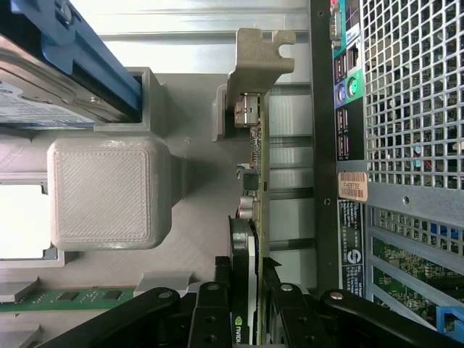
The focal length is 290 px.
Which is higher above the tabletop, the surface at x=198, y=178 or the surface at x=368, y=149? The surface at x=368, y=149
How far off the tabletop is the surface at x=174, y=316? 11.9 cm
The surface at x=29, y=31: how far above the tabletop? 13.9 cm
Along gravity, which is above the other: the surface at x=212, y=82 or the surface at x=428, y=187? The surface at x=428, y=187
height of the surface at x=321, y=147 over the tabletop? 1.5 cm
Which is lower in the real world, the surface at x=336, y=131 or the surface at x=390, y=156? The surface at x=336, y=131
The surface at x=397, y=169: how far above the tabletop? 8.0 cm
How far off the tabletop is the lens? 21.5 cm
